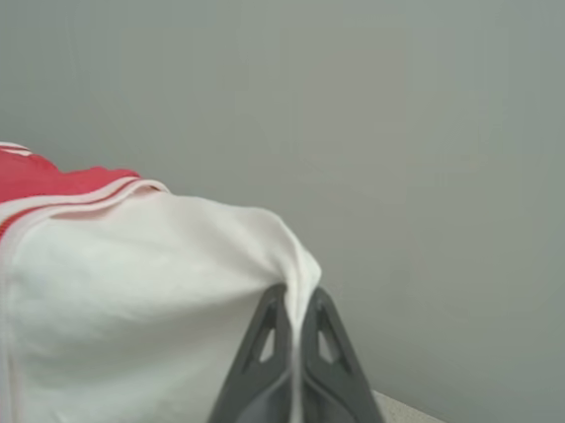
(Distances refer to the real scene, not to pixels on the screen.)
<question>how far away is the spot at pixel [73, 151] from the spot at pixel [529, 385]
Roughly is fine.</question>
<answer>70 cm.</answer>
<question>how far away is the spot at pixel [424, 19] from the spot at pixel [191, 14]
Roughly is fine.</question>
<answer>24 cm.</answer>
<question>how far away is the spot at pixel [315, 216] from the spot at pixel [324, 49]
Roughly is fine.</question>
<answer>20 cm.</answer>
<question>what depth is the spot at pixel [73, 151] at
Roughly is fine.</question>
<answer>69 cm.</answer>
<question>does the spot at pixel [191, 14] sit further than 72 cm away from the lens
Write 1 for yes and 0 for no.</question>
<answer>0</answer>
<question>is the spot at pixel [315, 216] behind the spot at pixel [324, 49] depth-wise
Write 1 for yes and 0 for no.</question>
<answer>1</answer>
<question>Which is more close to camera, the spot at pixel [529, 385] or the spot at pixel [232, 37]?</question>
<answer>The spot at pixel [232, 37].</answer>
